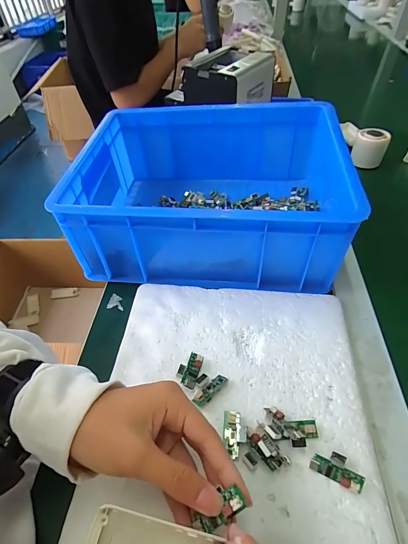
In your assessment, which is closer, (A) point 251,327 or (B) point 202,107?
(A) point 251,327

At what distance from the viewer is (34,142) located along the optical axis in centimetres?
225.5

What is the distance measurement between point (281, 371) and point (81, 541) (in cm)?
22.3

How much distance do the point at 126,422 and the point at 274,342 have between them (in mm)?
188

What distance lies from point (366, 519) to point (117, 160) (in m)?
0.526

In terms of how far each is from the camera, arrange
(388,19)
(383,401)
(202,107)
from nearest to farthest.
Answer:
(383,401) < (202,107) < (388,19)

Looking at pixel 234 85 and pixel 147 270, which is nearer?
pixel 147 270

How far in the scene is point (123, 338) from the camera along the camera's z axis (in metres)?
0.358

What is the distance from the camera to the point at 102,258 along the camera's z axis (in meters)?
0.396

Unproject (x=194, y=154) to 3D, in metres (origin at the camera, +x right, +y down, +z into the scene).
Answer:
(-0.018, -0.199, 0.532)

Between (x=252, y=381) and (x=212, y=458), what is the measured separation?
10.7 cm

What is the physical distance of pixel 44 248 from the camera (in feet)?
3.720

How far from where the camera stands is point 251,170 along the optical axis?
1.797 feet

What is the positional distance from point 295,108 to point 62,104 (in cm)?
109.6

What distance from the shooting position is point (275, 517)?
24.4cm

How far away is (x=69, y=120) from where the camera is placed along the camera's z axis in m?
1.228

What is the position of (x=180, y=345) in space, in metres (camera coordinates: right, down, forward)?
(-0.027, 0.082, 0.345)

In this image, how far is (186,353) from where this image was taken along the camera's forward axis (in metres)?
0.338

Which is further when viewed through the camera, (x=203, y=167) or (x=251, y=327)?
(x=203, y=167)

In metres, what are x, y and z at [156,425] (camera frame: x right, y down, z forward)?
(-0.035, 0.112, 0.224)

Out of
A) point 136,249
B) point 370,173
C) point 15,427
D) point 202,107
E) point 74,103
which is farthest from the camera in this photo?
point 74,103

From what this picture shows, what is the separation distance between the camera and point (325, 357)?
1.088ft

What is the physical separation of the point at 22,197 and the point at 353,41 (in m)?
2.136
